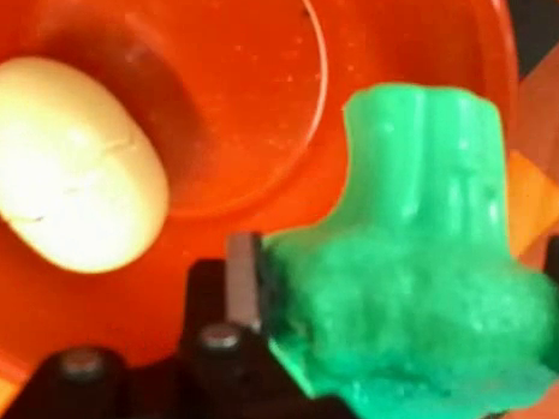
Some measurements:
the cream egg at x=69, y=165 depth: 22.6 cm
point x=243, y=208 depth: 27.5 cm
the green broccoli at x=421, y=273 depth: 13.8 cm
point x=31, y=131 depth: 22.2 cm
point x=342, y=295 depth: 13.6 cm
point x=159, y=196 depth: 24.2 cm
